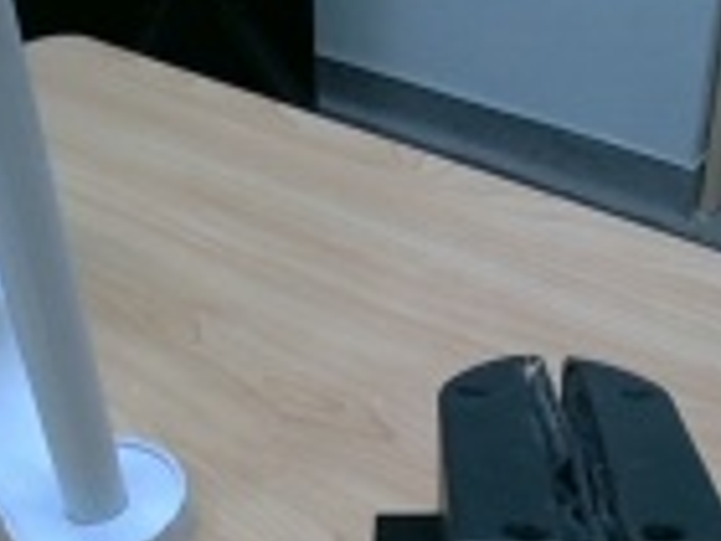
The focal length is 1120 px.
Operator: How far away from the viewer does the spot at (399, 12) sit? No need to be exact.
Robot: Maybe 192 centimetres.
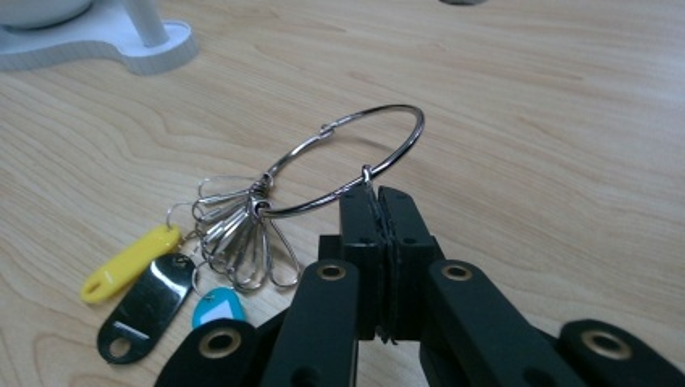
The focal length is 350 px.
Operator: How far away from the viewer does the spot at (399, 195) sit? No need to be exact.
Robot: Maybe 11 centimetres.
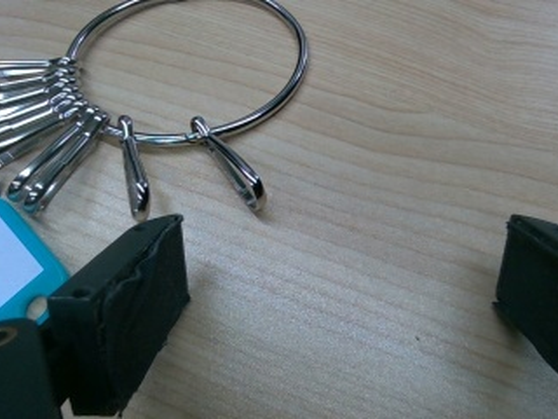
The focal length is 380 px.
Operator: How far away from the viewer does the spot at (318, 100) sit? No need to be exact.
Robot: Maybe 13 centimetres.
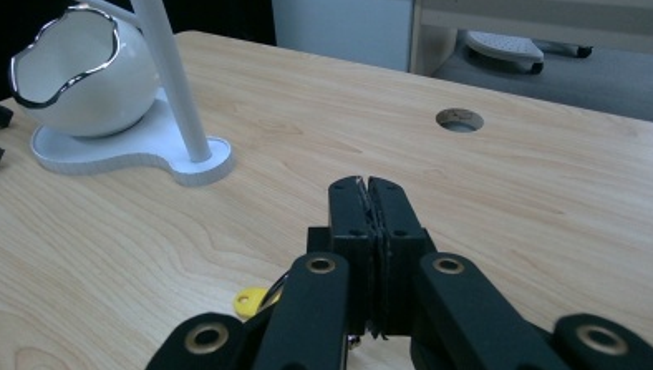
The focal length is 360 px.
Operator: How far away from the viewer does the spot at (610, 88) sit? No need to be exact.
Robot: Maybe 161 centimetres.
